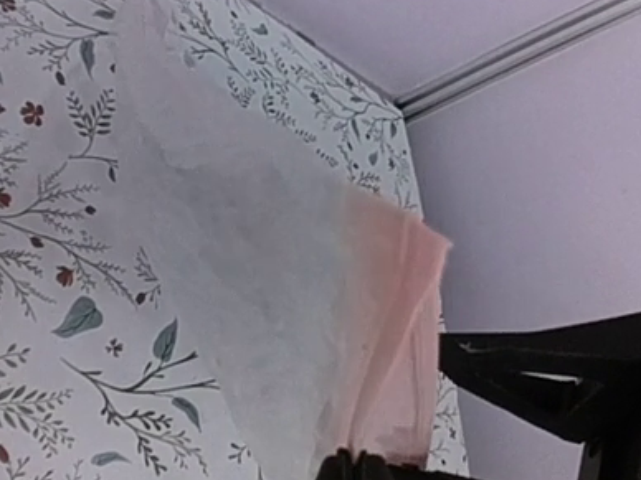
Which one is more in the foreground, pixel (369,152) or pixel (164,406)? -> Pixel (164,406) is closer to the camera.
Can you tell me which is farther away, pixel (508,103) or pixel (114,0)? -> My answer is pixel (508,103).
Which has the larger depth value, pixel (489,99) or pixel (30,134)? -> It would be pixel (489,99).
